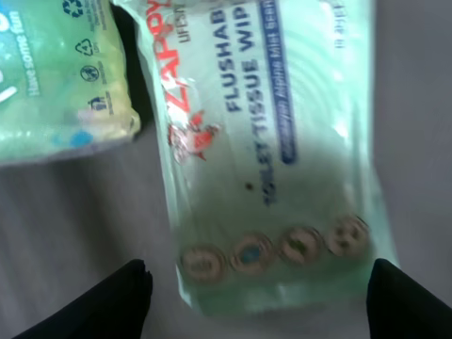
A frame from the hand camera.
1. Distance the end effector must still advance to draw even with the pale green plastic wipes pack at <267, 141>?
about 0.7 cm
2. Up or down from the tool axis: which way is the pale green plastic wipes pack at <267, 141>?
up
